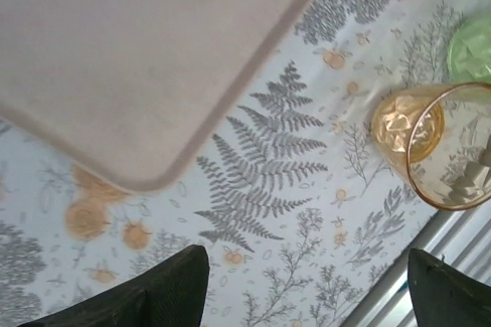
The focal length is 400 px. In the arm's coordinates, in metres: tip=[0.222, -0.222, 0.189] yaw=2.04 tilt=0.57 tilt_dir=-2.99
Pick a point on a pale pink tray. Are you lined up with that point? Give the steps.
Pale pink tray: at (120, 61)
Spot straight below the gripper: (264, 157)
Error right in the image ~ -0.097 m
Error up in the image ~ 0.074 m
Image right, in the arm's axes = (cos(yaw), sin(yaw)) = (cos(2.04), sin(2.04)) = (-0.452, 0.892)
Image up, in the arm's axes = (-sin(yaw), cos(yaw)) = (-0.892, -0.452)
Move = error right * image right + error up * image up = -0.097 * (-0.452, 0.892) + 0.074 * (-0.892, -0.452) = (-0.022, -0.120) m
Goal = tip + move = (0.222, -0.222) + (-0.022, -0.120) = (0.200, -0.342) m
Distance to move = sqrt((-0.022)**2 + (-0.120)**2) = 0.122 m
Lined up (within 0.02 m)? 0.122 >= 0.02, so no
